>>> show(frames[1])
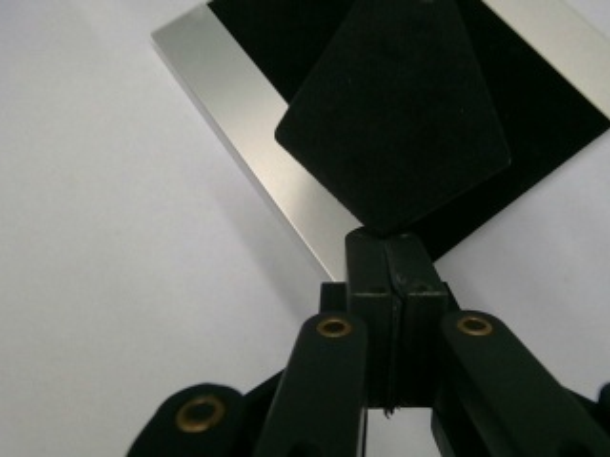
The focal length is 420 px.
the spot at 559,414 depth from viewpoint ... 4.9cm
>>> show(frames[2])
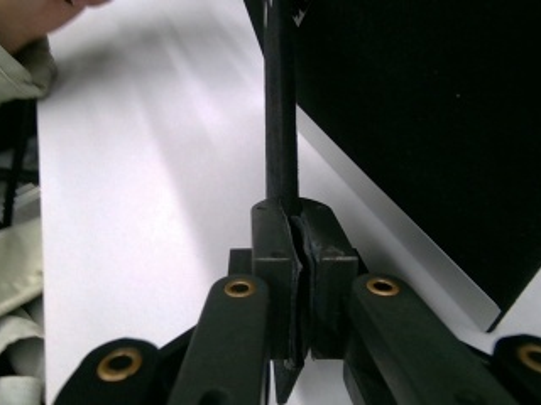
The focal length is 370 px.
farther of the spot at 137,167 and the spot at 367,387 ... The spot at 137,167
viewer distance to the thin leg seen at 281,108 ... 10.8cm
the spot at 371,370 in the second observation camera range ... 6.7cm
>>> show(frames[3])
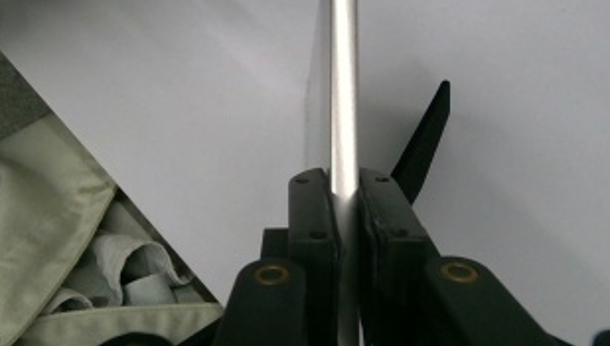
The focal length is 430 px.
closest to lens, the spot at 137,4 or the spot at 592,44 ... The spot at 592,44
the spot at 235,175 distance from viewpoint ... 25.9cm
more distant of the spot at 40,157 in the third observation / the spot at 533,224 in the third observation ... The spot at 40,157 in the third observation
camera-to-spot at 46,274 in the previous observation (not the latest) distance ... 20.7cm
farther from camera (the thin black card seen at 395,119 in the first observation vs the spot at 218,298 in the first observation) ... The spot at 218,298 in the first observation
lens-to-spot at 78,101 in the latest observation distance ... 28.3cm
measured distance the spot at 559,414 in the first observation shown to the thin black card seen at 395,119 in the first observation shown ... 6.3cm
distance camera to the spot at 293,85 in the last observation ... 26.0cm
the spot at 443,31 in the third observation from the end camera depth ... 8.4cm
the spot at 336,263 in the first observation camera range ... 16.1cm
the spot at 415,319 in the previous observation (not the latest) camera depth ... 6.1cm
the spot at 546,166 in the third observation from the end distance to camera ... 16.0cm
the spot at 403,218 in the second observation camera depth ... 17.1cm
